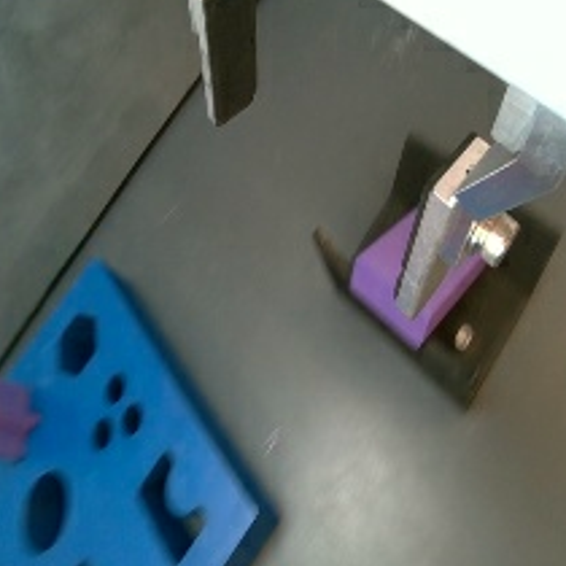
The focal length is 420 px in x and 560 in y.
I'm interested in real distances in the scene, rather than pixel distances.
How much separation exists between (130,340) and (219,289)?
0.280 ft

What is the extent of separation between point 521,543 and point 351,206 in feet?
0.723

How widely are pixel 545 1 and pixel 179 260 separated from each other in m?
0.377

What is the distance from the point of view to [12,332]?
44.3 cm

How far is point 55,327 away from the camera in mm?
369

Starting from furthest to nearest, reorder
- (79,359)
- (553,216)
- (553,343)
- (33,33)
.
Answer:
(33,33) → (79,359) → (553,216) → (553,343)

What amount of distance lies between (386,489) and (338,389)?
0.208ft

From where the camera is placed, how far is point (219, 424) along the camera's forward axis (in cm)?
34.5

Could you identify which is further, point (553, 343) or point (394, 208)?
point (394, 208)

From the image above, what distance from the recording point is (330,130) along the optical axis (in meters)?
0.398

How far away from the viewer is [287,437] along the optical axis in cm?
32.8

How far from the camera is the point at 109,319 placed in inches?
13.88

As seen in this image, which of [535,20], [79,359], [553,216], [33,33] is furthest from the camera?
[33,33]

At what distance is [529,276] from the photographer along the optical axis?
0.952ft

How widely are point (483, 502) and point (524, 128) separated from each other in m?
0.240

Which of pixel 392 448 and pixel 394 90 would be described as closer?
pixel 392 448

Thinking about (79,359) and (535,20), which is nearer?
(535,20)

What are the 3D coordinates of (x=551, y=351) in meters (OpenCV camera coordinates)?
(0.183, 0.035, 0.286)

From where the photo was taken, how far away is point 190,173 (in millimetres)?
439

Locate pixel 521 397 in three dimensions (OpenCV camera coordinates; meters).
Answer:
(0.161, 0.058, 0.284)

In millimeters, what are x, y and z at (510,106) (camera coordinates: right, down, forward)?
(50, -29, 92)

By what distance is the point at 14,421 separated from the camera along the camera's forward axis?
0.329 meters

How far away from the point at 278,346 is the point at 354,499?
106mm
